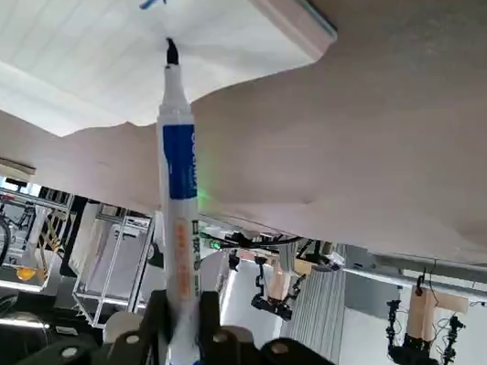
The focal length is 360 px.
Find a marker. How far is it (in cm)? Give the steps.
Position in the image: (178, 181)
Edge pixels: (163, 213), (197, 211)
Size in pixels = √((197 − 163)² + (213 − 211)²) = 34 px
Actual size ≈ 1.2 cm
Depth = focal length × actual size ÷ size in pixels = 360 × 1.2 ÷ 34 = 12.7 cm
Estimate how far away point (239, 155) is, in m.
0.285
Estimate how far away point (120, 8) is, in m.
0.112
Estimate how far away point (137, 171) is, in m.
0.476
